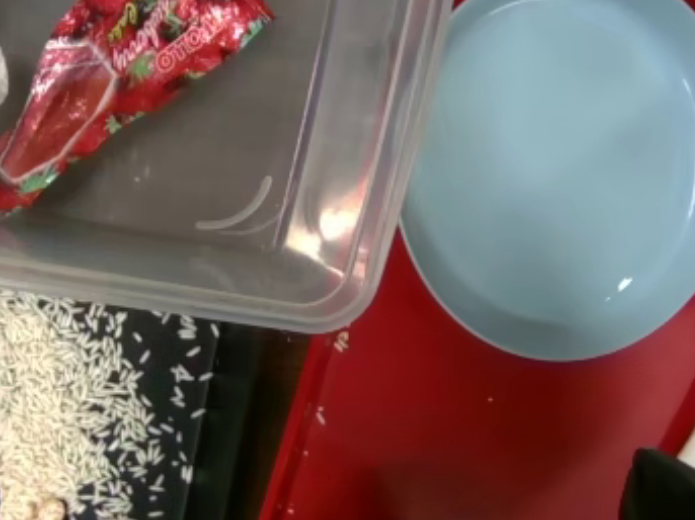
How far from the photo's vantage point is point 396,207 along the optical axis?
19.5cm

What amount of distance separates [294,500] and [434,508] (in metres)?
0.07

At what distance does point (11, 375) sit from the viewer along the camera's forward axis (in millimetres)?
267

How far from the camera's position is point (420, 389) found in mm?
324

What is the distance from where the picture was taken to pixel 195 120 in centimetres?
27.6

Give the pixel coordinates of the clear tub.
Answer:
(329, 231)

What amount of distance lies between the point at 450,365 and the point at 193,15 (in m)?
0.20

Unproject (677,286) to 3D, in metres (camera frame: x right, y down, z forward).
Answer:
(0.167, 0.013, 0.343)

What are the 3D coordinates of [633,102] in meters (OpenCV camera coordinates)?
(0.143, -0.079, 0.335)

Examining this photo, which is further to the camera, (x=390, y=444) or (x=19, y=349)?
(x=390, y=444)

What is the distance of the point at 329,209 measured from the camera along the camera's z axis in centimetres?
28.2

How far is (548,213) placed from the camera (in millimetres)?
330

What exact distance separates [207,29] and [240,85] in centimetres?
2.8

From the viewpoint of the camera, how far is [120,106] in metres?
0.25

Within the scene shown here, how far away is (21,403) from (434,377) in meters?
0.19

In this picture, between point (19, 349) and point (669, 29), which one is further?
point (669, 29)

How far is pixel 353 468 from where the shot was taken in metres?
0.32

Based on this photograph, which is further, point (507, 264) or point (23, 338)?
point (507, 264)
